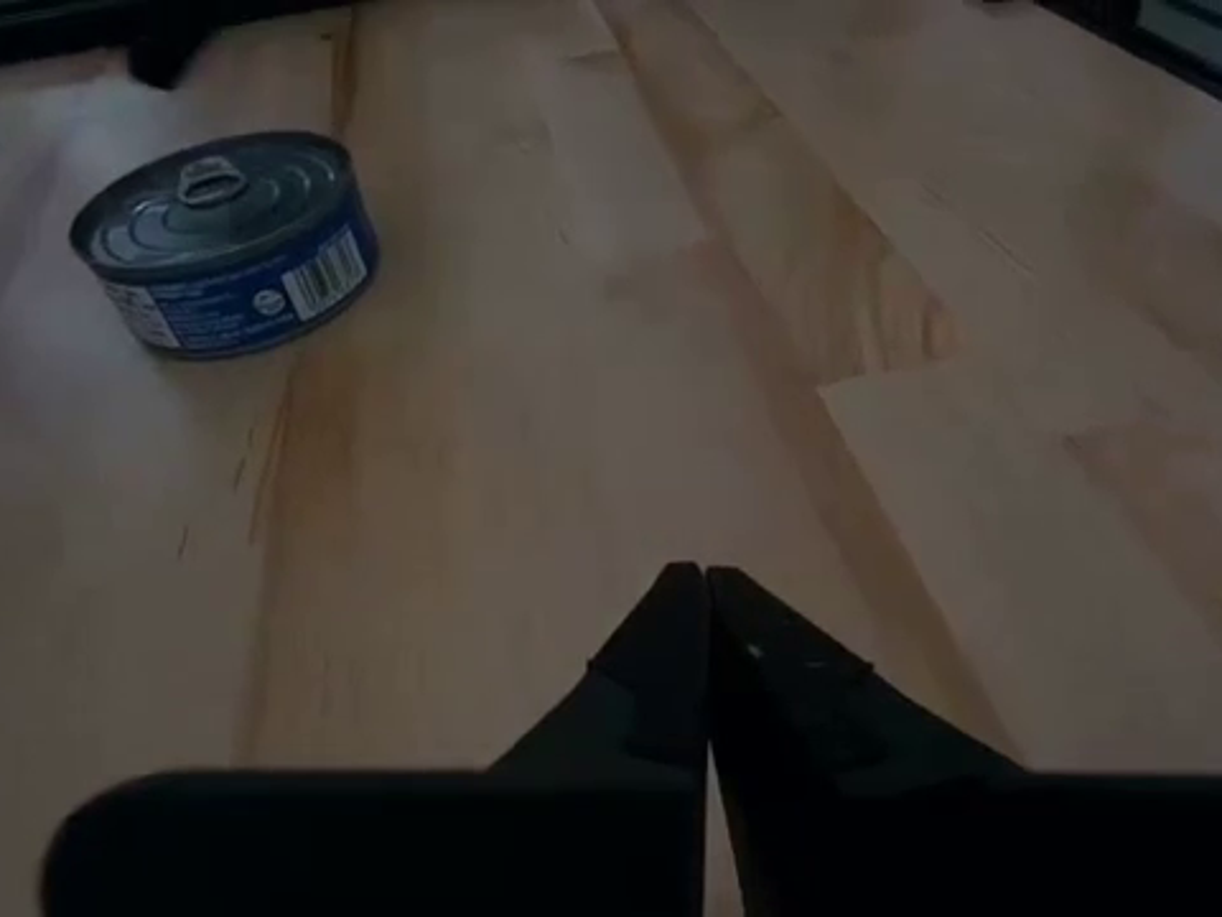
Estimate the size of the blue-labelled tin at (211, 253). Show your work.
Real span: about 7.6 cm
Edges: (107, 289), (360, 202)
Span in pixels = sqrt((360 - 107)^2 + (289 - 202)^2) = 268 px
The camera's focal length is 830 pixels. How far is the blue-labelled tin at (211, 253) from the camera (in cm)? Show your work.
Depth = focal length * real span / span in pixels = 830 * 7.6 / 268 = 23.5 cm
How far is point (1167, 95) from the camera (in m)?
0.31
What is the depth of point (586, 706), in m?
0.07
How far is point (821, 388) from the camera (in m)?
0.21
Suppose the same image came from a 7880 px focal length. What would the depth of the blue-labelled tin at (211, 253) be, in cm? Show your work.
Depth = focal length * real span / span in pixels = 7880 * 7.6 / 268 = 223.5 cm
